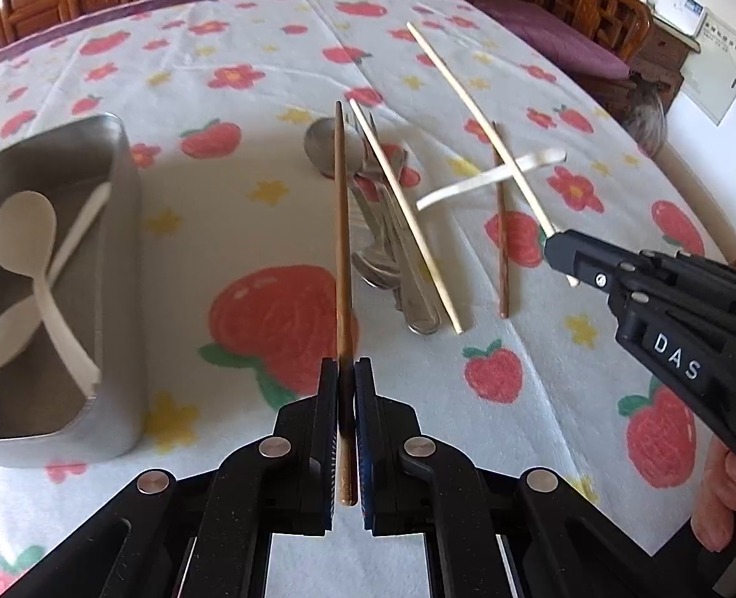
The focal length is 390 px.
the spot at pixel [618, 240] z distance from camera - 274 mm.
farther of the spot at pixel [267, 322] and the metal tray @ [116, 285] - The spot at pixel [267, 322].
the spot at pixel [75, 62] depth (from camera) - 335 mm.
range the spot at pixel [578, 130] to the metal tray @ [116, 285] - 440 mm.
larger camera distance the spot at pixel [232, 512] or the spot at pixel [578, 130] - The spot at pixel [578, 130].
point-to-point distance the spot at pixel [638, 333]–the spot at pixel [618, 240] - 205 mm.
